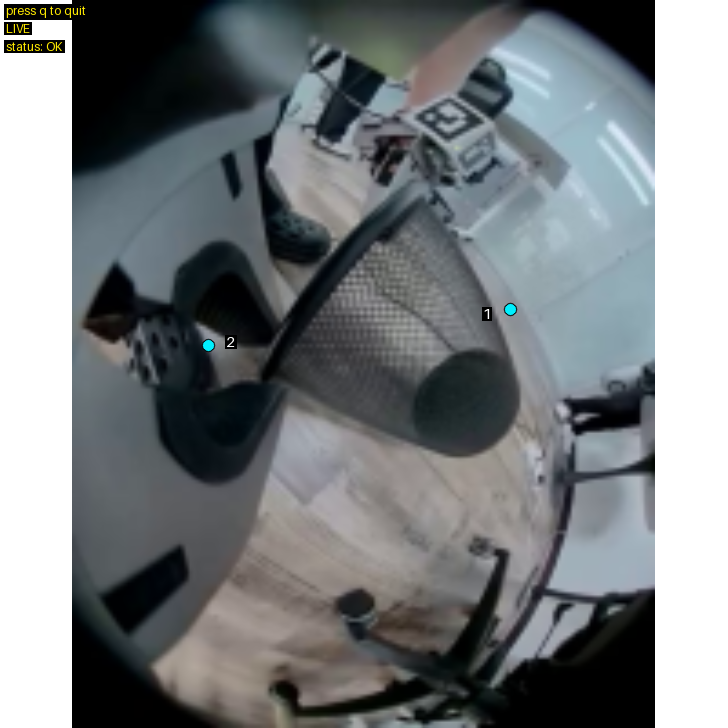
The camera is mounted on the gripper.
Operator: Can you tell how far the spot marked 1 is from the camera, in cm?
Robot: Depth: 95.7 cm.
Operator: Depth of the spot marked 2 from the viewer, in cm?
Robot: Somewhere near 20.6 cm.
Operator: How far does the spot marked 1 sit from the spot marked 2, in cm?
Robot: I get 148.9 cm.
